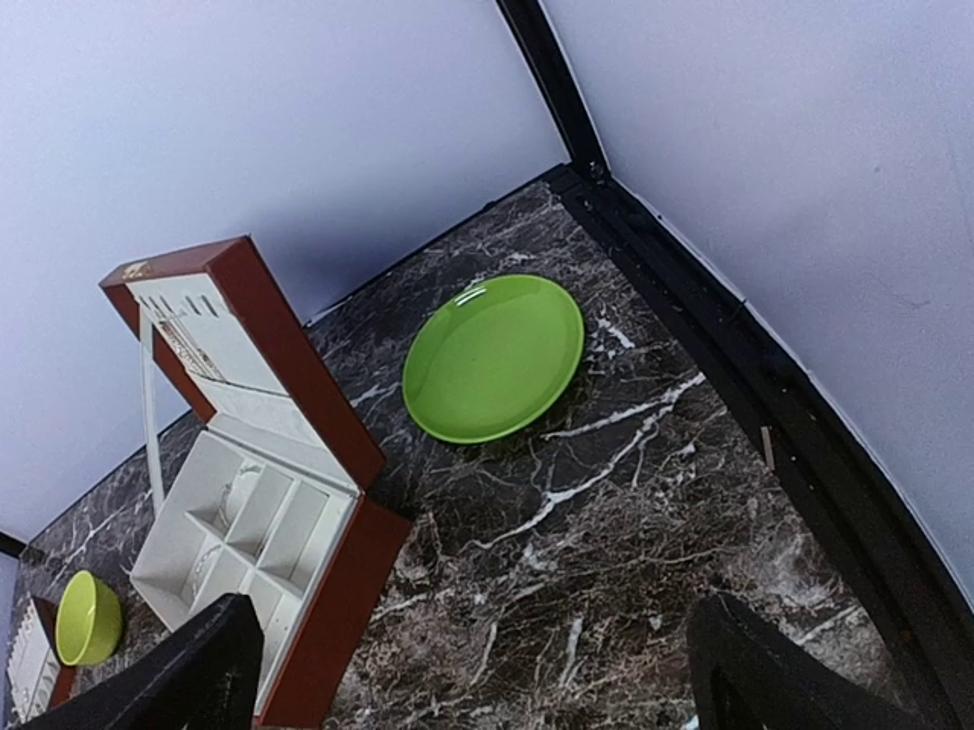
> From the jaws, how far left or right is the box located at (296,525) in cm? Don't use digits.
Left fourteen centimetres.
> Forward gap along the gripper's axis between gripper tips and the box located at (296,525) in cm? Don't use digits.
Twenty-three centimetres.
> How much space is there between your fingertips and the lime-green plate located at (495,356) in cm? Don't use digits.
Thirty-two centimetres.
